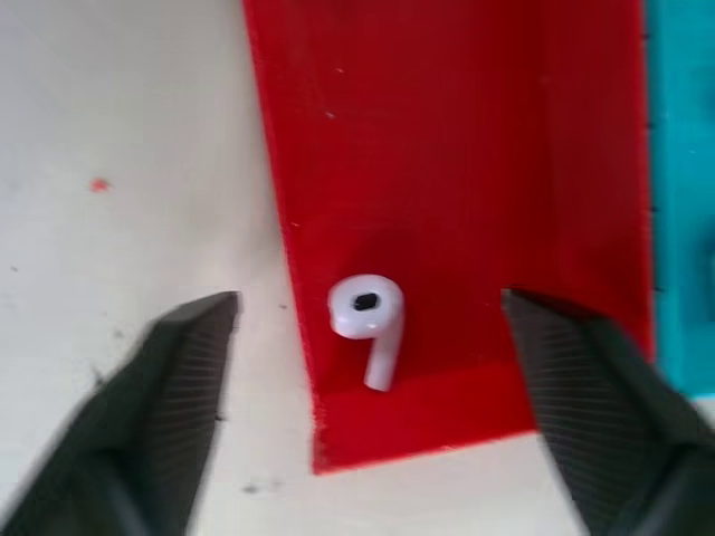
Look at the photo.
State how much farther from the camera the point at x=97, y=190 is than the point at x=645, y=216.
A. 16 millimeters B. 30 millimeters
B. 30 millimeters
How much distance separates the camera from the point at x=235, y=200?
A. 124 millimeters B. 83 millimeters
A. 124 millimeters
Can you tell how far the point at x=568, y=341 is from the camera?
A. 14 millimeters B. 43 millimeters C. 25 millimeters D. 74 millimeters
D. 74 millimeters
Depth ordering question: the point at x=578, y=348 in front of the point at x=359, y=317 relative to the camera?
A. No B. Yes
B. Yes
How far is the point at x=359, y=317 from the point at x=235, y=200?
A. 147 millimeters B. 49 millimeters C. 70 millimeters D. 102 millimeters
B. 49 millimeters
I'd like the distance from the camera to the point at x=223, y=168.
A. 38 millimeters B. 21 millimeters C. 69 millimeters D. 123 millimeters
D. 123 millimeters
